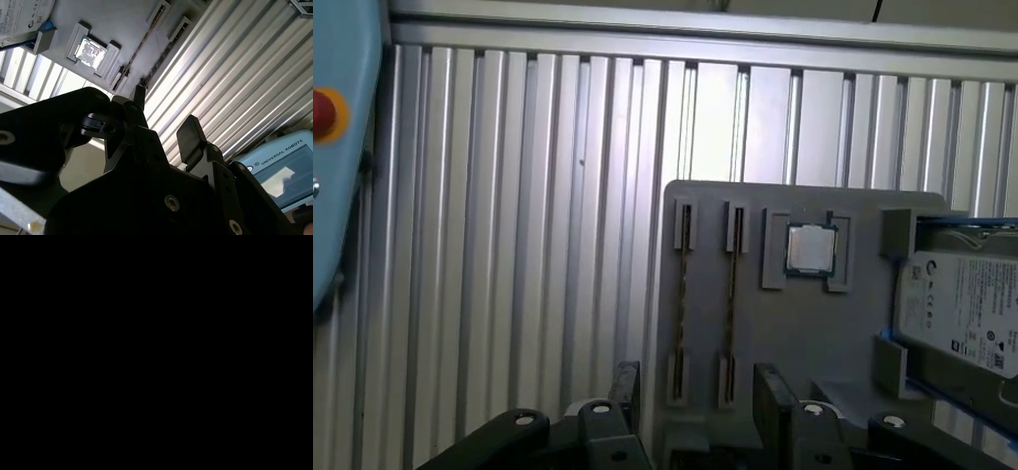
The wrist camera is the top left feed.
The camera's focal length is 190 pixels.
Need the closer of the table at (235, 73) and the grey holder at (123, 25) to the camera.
grey holder

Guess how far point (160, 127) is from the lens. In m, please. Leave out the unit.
0.364

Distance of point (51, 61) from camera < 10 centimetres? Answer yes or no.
no

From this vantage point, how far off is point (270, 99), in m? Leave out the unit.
0.337

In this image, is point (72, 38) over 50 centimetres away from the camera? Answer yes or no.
no

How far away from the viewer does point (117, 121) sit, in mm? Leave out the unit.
104

